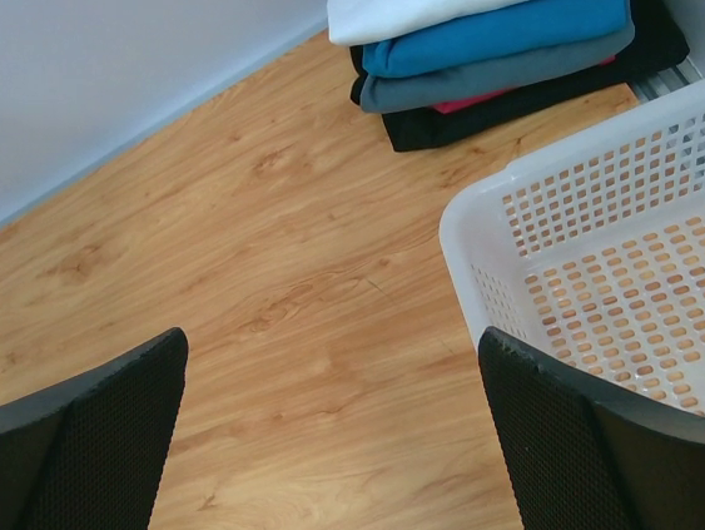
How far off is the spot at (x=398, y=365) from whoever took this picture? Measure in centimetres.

~43.8 centimetres

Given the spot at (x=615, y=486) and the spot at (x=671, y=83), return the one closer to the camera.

the spot at (x=615, y=486)

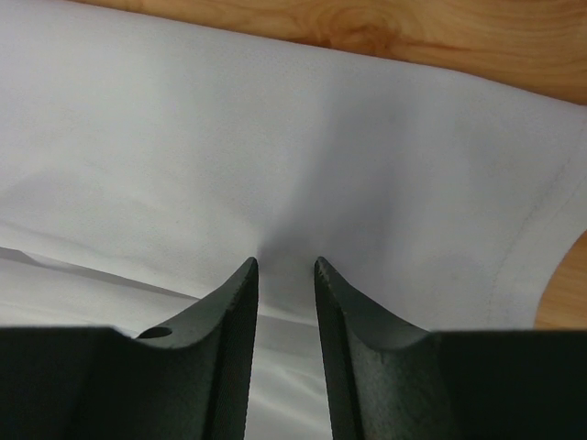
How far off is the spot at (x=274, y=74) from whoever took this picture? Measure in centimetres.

~12.5 centimetres

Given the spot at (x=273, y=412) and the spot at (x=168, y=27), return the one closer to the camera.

the spot at (x=168, y=27)

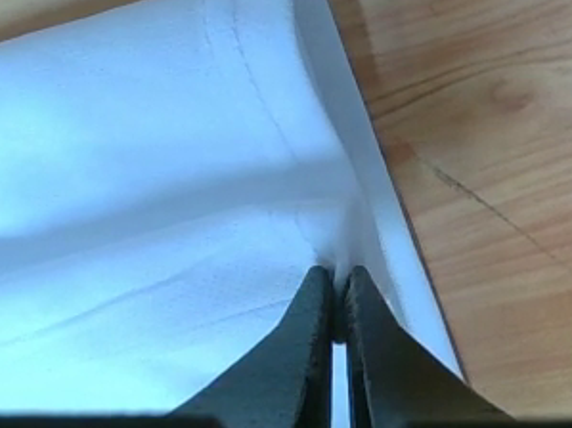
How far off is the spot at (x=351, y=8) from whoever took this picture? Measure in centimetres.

~14.9 centimetres

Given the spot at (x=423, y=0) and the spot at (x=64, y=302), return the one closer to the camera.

the spot at (x=423, y=0)

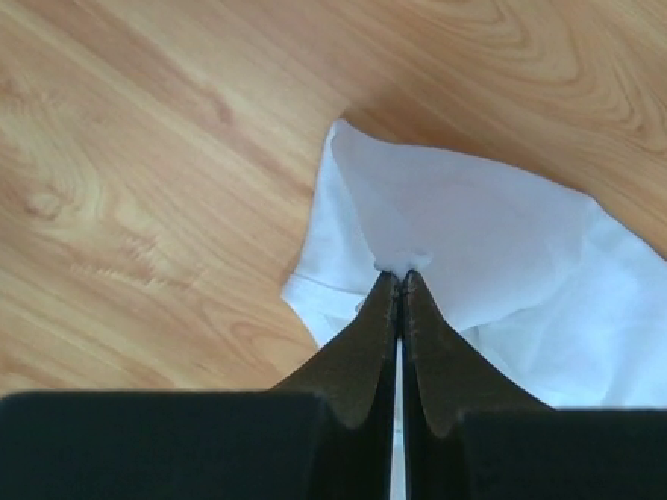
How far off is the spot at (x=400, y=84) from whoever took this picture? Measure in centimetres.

~28.4 centimetres

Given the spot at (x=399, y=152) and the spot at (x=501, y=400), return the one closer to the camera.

the spot at (x=501, y=400)

